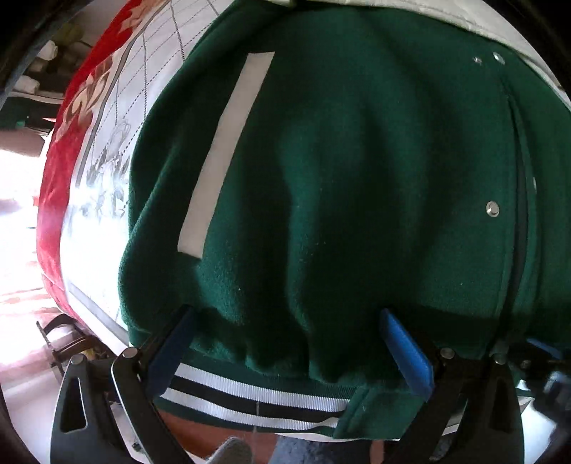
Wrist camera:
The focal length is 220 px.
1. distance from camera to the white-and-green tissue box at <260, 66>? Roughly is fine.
No white-and-green tissue box in view.
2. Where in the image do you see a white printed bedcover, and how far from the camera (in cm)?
<118, 150>, 16 cm
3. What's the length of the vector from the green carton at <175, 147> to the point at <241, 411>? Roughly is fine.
No green carton in this image.
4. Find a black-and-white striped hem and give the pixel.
<257, 396>
